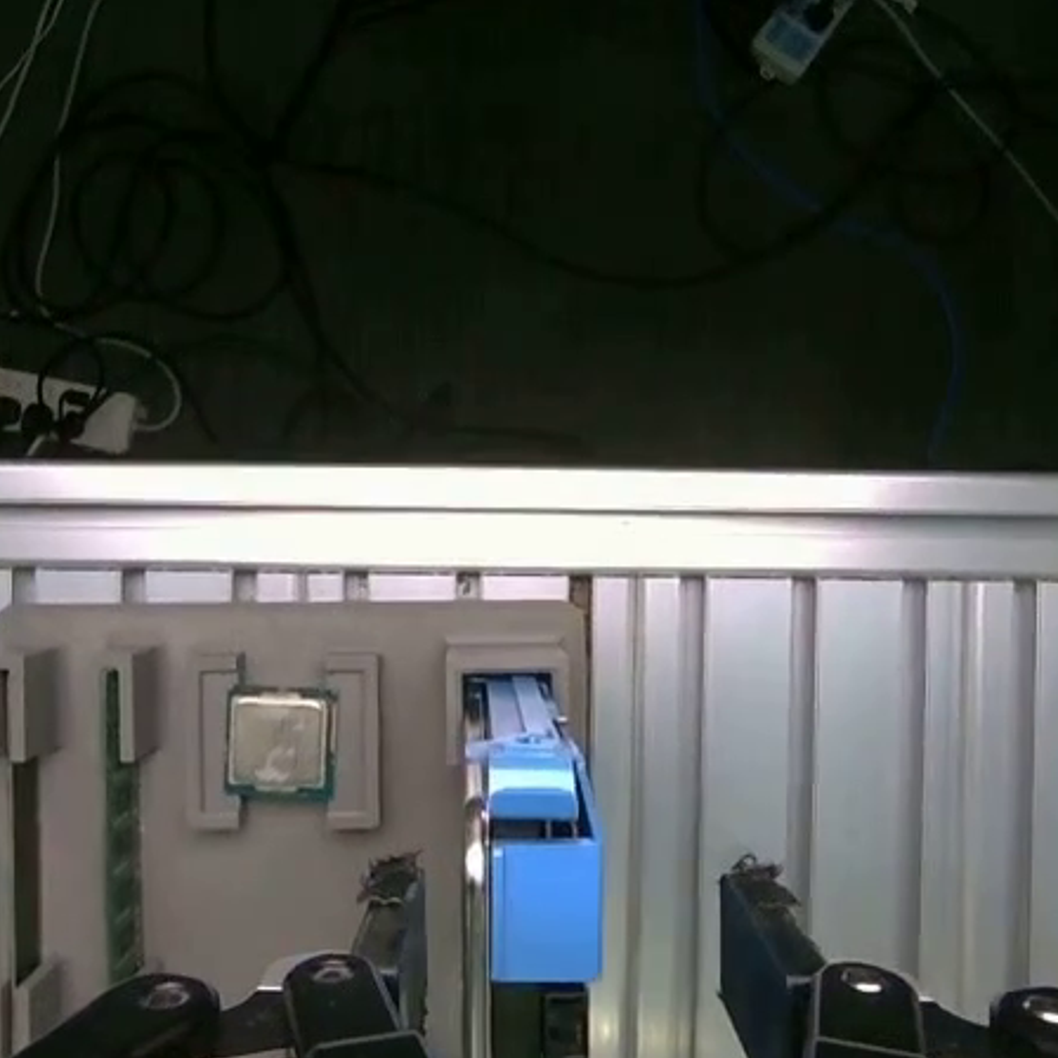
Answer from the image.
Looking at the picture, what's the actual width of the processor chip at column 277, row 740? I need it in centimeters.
Looks like 3.6 centimeters.
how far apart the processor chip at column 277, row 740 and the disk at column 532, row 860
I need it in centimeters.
Roughly 15.9 centimeters in a straight line.
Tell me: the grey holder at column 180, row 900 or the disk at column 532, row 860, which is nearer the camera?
I'd say the disk.
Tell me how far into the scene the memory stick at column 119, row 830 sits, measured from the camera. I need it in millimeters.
Roughly 304 millimeters from the viewpoint.
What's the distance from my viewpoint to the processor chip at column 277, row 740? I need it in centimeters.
Depth: 31.0 centimeters.
